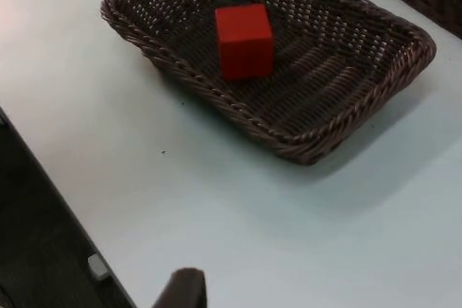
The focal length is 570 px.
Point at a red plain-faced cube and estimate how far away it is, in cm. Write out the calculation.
Location: (245, 34)
Opposite edges: (242, 5), (249, 77)
Size in the image = sqrt((249 - 242)**2 + (77 - 5)**2) = 72 px
Actual size ~ 6.9 cm
Distance from the camera = focal length * actual size / size in the image = 570 * 6.9 / 72 = 54.6 cm
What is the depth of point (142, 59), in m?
0.604
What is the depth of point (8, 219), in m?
1.420
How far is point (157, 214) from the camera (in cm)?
46.8
